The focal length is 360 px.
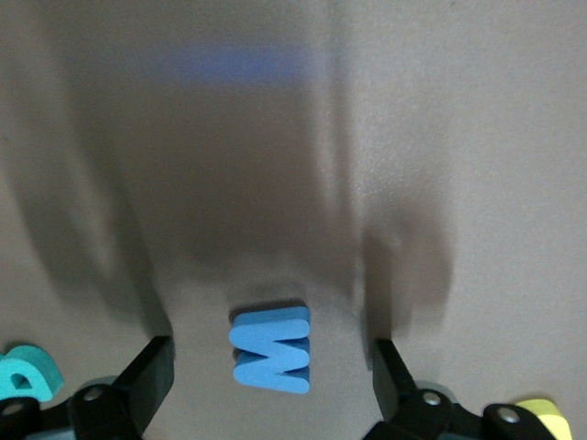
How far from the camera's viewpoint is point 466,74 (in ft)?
0.337

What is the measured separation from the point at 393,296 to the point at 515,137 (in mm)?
68

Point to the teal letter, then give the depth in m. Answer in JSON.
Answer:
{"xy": [22, 370], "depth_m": 0.151}

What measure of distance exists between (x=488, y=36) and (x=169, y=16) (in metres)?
0.091

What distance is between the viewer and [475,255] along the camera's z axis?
12.6 cm

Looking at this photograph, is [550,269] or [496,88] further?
[550,269]

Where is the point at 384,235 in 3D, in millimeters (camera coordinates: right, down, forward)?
(31, 4, 124)

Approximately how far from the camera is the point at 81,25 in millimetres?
103

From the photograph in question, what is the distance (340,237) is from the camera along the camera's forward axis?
12.6cm

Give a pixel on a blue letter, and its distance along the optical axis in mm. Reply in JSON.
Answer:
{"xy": [270, 349], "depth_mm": 140}

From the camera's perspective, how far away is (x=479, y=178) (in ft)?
0.377

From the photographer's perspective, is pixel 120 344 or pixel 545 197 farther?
pixel 120 344

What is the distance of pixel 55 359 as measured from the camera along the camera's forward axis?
15.7 centimetres

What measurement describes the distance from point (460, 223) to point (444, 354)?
0.058 metres

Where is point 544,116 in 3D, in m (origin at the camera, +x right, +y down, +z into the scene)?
(0.075, -0.032, 0.106)

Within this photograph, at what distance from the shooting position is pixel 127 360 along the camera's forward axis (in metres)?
0.155

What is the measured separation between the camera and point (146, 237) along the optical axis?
130 mm

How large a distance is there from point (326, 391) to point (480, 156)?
114 mm

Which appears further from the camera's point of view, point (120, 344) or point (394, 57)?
point (120, 344)
